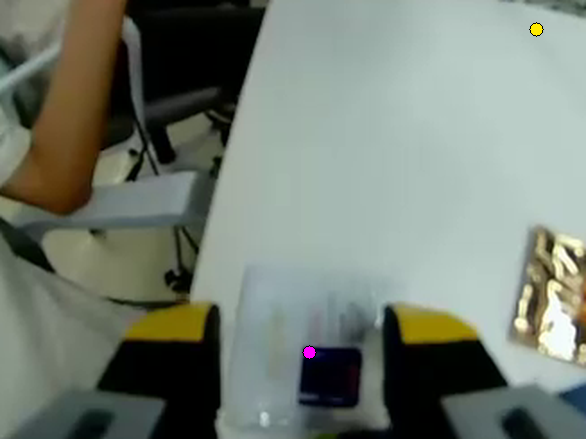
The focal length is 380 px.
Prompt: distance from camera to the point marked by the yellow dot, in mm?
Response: 304 millimetres.

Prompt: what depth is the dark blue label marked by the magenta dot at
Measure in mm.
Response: 132 millimetres.

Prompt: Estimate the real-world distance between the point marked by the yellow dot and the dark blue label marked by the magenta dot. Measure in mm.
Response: 394 millimetres.

